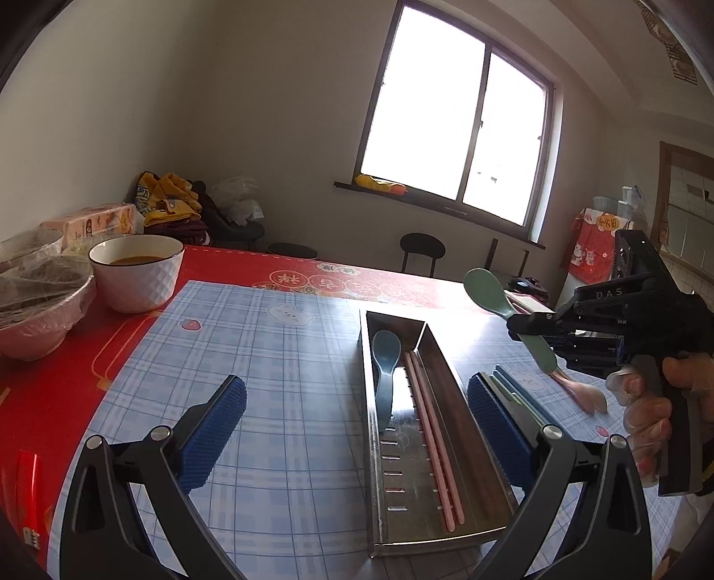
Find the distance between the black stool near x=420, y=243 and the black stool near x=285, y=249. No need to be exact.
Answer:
Close to 27 inches.
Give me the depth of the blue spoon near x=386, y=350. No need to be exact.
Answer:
The blue spoon near x=386, y=350 sits about 12 inches away.
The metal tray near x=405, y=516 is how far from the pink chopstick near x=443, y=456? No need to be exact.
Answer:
3 inches or so.
